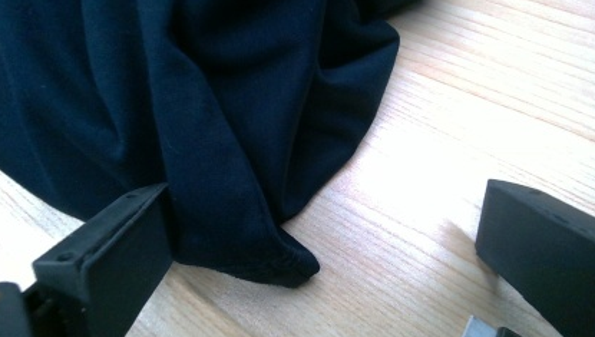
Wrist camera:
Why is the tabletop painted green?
The tabletop isn't green; it is pale, with a visible wood grain.
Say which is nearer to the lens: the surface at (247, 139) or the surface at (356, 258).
the surface at (247, 139)
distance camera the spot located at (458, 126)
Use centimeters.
11.9 centimeters
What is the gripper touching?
Its left finger appears to be touching a dark navy cloth, but the jaws are open and not gripping it.
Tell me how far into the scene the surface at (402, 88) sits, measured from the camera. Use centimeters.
12.9 centimeters
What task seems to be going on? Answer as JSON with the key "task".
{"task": "handling or folding a dark cloth on a table"}
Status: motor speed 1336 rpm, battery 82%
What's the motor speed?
1336 rpm
